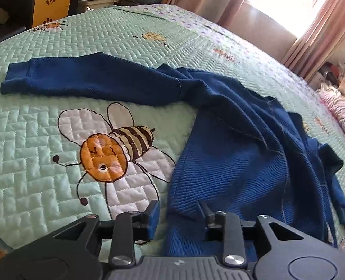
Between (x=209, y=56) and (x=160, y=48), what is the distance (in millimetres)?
203

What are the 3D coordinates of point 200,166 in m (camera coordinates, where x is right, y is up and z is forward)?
(0.035, -0.033, 0.241)

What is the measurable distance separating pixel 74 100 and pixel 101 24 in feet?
1.357

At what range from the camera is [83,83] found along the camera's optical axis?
275 millimetres

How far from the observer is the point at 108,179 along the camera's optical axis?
19.6 centimetres

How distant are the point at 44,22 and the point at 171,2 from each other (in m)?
1.486

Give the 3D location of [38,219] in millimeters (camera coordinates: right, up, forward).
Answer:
(-127, -70, 137)

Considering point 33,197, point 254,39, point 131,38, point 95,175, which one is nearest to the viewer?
point 33,197

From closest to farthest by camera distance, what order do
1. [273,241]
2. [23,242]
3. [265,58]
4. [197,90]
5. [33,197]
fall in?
[273,241] → [23,242] → [33,197] → [197,90] → [265,58]

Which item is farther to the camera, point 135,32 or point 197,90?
point 135,32

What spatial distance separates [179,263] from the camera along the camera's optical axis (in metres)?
0.056

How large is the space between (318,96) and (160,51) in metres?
1.658

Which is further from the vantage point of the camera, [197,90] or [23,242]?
[197,90]

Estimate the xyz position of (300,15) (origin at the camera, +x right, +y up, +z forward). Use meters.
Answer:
(1.633, 1.696, 1.699)

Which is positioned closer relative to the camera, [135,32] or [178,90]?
[178,90]

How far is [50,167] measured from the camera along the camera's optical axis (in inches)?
6.96

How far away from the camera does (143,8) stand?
2.896 ft

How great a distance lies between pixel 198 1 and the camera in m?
1.805

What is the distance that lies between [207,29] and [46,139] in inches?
46.57

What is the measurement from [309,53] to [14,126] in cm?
281.2

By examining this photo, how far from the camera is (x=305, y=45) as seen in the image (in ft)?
5.997

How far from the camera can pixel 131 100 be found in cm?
29.8

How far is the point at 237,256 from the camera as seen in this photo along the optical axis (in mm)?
58
